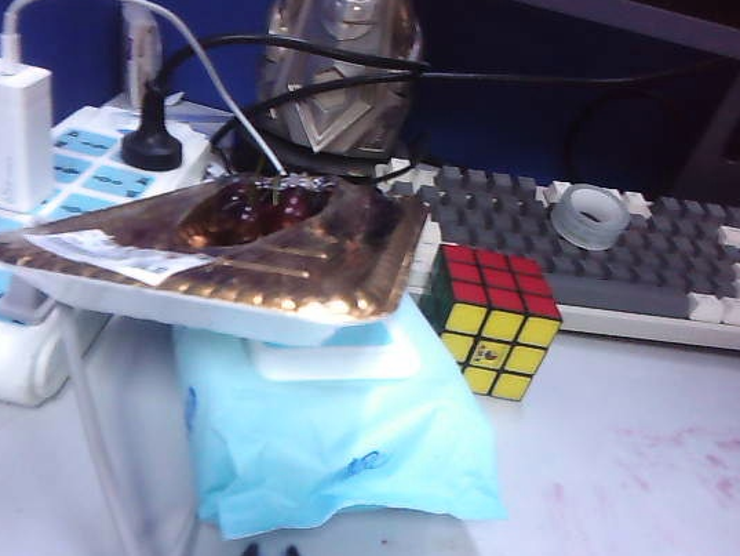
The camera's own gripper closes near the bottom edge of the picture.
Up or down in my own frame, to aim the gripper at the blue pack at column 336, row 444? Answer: down
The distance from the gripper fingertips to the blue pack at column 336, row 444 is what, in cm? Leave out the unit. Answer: 13.4
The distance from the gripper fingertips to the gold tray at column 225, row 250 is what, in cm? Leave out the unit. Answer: 15.6
